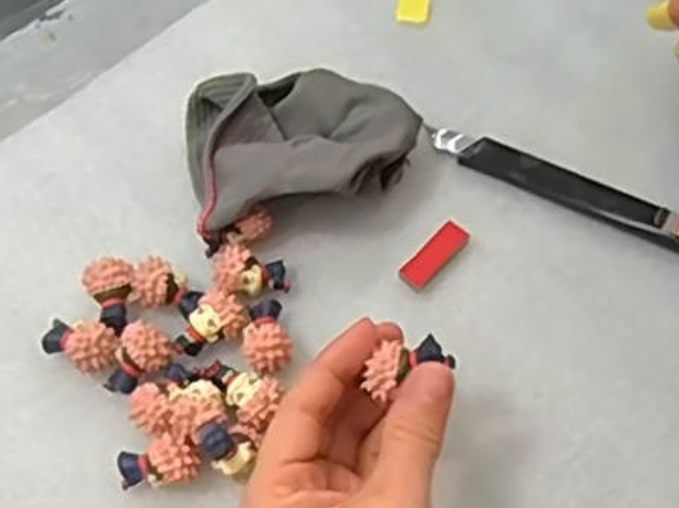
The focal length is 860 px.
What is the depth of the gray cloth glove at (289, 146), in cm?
36.9
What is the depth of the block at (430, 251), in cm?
36.8
